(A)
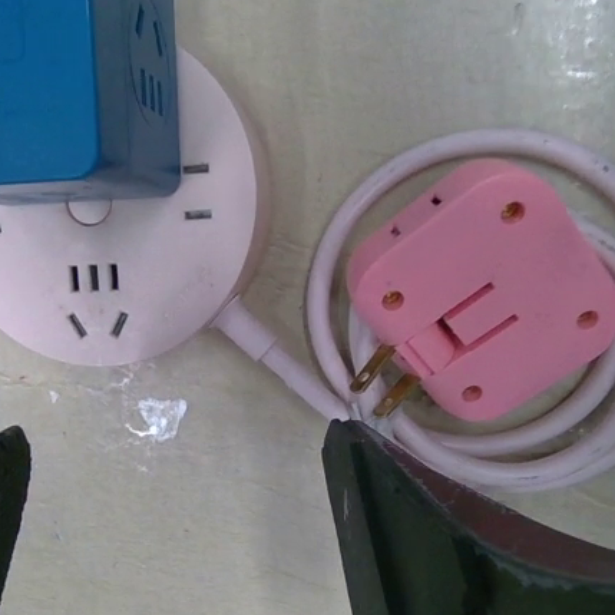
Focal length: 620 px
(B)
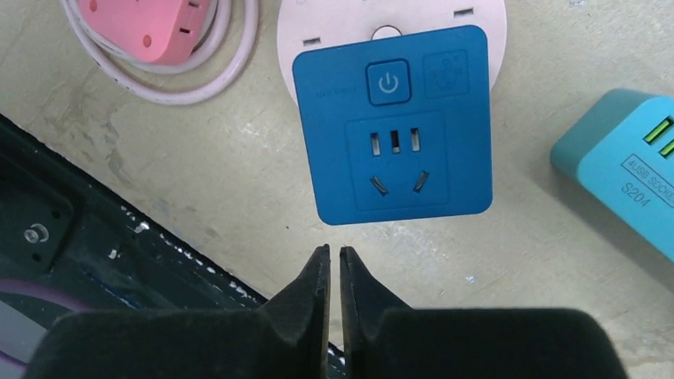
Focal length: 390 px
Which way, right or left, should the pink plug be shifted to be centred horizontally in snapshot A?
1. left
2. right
1
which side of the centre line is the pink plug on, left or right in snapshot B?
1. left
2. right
1
